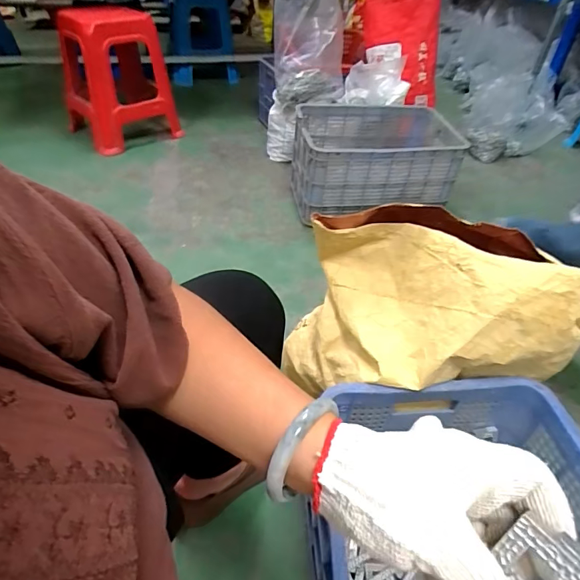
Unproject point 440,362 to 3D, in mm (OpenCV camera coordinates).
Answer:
(208, 99, 579)

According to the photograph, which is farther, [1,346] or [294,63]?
[294,63]

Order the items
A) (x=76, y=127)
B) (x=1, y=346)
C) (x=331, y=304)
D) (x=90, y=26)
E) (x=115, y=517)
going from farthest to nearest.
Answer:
(x=76, y=127), (x=90, y=26), (x=331, y=304), (x=115, y=517), (x=1, y=346)

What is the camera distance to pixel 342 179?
51.36 inches

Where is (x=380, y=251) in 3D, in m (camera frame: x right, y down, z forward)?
(0.145, -0.063, 0.678)

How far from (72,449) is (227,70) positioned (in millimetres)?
2559

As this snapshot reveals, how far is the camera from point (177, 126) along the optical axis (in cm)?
190.1

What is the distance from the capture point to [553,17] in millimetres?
2104

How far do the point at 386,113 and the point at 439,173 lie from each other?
1.046ft

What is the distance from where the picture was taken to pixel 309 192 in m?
1.324

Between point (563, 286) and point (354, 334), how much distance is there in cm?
28.2

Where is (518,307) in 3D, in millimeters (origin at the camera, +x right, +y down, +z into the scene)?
(292, 23, 537)

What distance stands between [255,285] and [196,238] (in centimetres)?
95.6

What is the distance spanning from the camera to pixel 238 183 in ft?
5.003

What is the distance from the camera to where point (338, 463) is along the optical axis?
22.6 cm

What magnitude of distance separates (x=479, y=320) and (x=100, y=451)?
0.484 meters

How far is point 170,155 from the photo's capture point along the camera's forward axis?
1.766 metres

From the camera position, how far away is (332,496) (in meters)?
0.221

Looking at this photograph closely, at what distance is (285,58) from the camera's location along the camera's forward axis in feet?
5.163

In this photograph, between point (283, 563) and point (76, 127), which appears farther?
point (76, 127)

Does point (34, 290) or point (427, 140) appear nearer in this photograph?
point (34, 290)

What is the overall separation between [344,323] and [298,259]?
56.3 centimetres

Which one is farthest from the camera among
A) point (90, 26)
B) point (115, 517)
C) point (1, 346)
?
point (90, 26)
